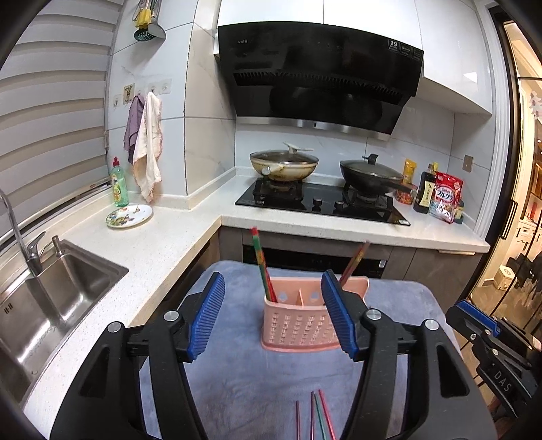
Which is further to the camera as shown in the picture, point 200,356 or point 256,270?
point 256,270

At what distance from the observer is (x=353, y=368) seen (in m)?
0.306

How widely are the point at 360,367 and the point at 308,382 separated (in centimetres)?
10.9

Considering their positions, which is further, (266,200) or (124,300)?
(266,200)

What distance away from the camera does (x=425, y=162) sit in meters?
1.049

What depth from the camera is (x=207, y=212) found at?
29.92 inches

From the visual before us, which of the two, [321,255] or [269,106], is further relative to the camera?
[269,106]

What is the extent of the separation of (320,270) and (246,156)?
2.671ft

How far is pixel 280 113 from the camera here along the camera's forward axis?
1.019 metres

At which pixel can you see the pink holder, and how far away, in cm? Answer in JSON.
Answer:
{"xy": [300, 320], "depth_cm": 30.0}

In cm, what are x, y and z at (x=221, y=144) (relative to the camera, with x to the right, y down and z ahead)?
(-26.0, -38.6, 100.0)

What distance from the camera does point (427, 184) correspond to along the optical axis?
0.847 m

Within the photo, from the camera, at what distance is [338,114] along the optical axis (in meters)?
0.954

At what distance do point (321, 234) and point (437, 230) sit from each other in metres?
0.588

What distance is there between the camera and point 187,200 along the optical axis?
2.459 ft

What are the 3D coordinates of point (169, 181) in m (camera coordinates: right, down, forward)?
(-0.398, -0.151, 0.734)

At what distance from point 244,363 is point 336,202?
2.250 feet

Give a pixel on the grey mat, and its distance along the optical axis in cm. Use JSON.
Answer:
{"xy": [237, 379], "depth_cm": 28.3}

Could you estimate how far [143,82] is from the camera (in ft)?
1.878
